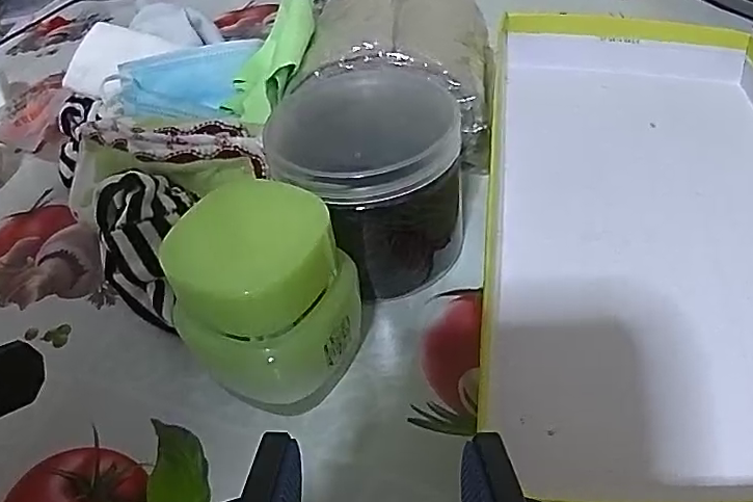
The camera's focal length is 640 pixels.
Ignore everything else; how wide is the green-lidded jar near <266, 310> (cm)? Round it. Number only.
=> 6
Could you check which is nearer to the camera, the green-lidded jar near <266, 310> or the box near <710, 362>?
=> green-lidded jar
